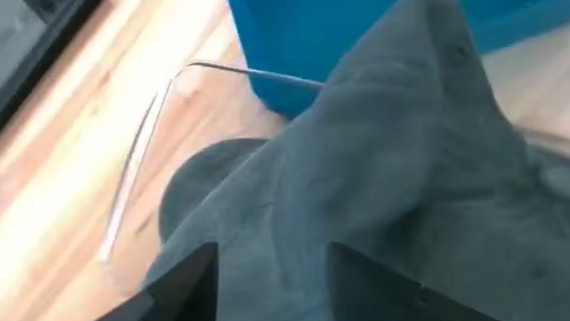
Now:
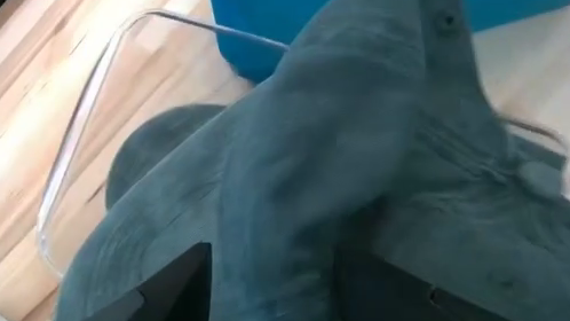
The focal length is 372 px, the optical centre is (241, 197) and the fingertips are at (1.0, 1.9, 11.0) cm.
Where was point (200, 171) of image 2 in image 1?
[253, 196]
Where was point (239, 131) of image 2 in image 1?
[285, 159]
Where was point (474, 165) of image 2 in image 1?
[497, 174]
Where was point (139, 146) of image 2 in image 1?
[186, 179]
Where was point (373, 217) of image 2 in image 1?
[408, 224]
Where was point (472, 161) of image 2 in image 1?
[494, 170]
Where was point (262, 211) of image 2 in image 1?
[313, 225]
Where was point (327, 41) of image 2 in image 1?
[358, 78]
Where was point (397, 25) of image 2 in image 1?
[415, 61]
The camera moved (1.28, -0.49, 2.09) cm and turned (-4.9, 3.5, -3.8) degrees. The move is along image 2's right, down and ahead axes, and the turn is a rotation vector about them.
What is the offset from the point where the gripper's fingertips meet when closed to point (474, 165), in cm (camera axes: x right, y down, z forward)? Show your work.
In image 1: (497, 174)
Lens distortion: small
Corrected for the turn = (497, 174) rotated by (4.9, -3.5, 3.8) degrees = (468, 159)
Disparity in x = 468 − 474 = -6 px, too small to triangulate
Estimated depth ≈ 13.6 cm
Right of the camera = (x − centre x) × depth / focal length = (474 − 241) × 13.6 / 372 = 8.5 cm
Down from the camera = (y − centre y) × depth / focal length = (165 − 197) × 13.6 / 372 = -1.2 cm
Offset = (right, down, depth) − fingertips = (8.5, -1.2, 13.6) − (1.0, 1.9, 11.0) = (7.5, -3.1, 2.6) cm
Between the fingers? no
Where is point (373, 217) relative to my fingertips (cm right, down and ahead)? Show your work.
In image 1: (408, 224)
Lens distortion: small
Corrected for the turn = (408, 224) rotated by (4.9, -3.5, 3.8) degrees = (380, 202)
Disparity in y = 202 − 217 = -15 px
Pixels from centre = 202 − 197 = 5 px
Depth = (focal length × move down − pixels from centre × move ahead) / disparity = (372 × (-0.49) − 5 × 2.09) / (-15) = (-182.28 − 10.45) / (-15) = -192.73 / (-15) = 12.8 cm
Right of the camera = (x − centre x) × depth / focal length = (373 − 241) × 12.8 / 372 = 4.5 cm
Down from the camera = (y − centre y) × depth / focal length = (217 − 197) × 12.8 / 372 = 0.7 cm
Offset = (right, down, depth) − fingertips = (4.5, 0.7, 12.8) − (1.0, 1.9, 11.0) = (3.5, -1.2, 1.8) cm
Between the fingers? no
